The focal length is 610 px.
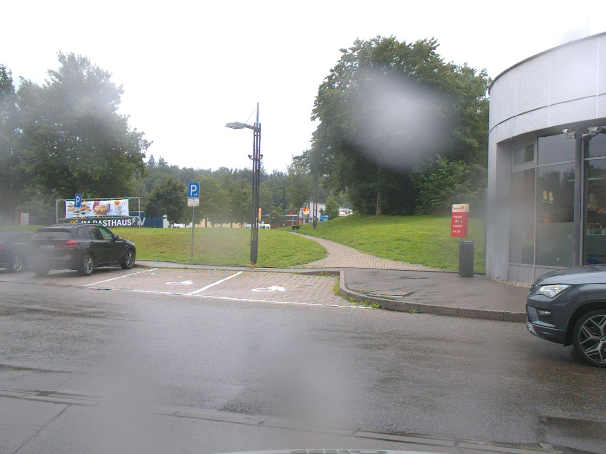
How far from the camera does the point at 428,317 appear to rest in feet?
34.2

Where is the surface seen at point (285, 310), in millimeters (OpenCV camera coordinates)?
(-332, 1495, 11503)

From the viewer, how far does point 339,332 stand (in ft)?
29.4

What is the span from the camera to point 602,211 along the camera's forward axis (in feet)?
60.7

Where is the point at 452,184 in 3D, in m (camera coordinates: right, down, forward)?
(9.91, -2.69, 40.48)

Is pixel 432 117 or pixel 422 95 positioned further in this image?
pixel 422 95

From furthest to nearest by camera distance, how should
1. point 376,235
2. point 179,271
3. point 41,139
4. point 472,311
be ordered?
point 41,139 → point 376,235 → point 179,271 → point 472,311

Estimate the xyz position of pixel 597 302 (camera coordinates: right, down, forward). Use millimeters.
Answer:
(3352, 816, 6956)

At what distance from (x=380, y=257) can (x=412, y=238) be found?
5.64 meters

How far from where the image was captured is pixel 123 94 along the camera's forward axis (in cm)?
5500

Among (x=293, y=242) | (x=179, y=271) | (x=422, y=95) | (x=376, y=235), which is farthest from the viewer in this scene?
(x=422, y=95)

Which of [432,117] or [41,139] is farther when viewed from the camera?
[41,139]

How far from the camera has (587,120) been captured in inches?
531

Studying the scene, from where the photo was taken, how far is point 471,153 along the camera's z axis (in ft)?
139

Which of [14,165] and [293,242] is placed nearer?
[293,242]

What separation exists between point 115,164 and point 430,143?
26.2 meters

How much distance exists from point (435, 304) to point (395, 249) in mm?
15890

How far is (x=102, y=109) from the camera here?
52086 mm

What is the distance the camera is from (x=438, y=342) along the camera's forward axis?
827 cm

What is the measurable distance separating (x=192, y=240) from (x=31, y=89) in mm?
26443

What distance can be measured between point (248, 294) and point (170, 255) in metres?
14.4

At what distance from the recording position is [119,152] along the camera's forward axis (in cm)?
5251

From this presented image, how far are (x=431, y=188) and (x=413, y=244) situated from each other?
14.0 m
